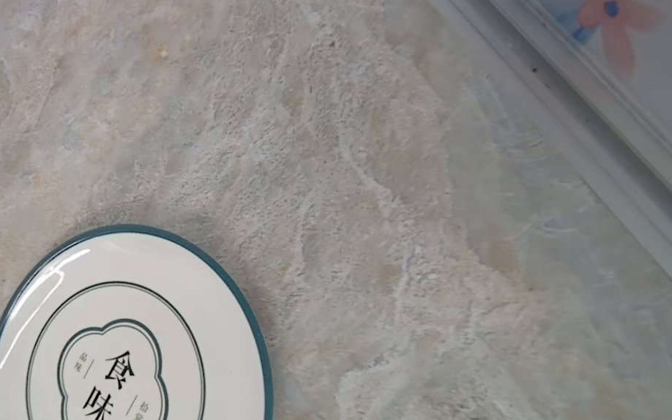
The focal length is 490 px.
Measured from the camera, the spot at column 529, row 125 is 28.4 centimetres away.
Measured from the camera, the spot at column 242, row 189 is 28.5 centimetres away.
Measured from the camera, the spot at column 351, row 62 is 30.2 centimetres away.
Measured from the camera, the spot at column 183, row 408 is 24.6 centimetres away.
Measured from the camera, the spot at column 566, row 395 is 25.0 centimetres away.
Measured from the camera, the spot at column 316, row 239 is 27.4 centimetres away.
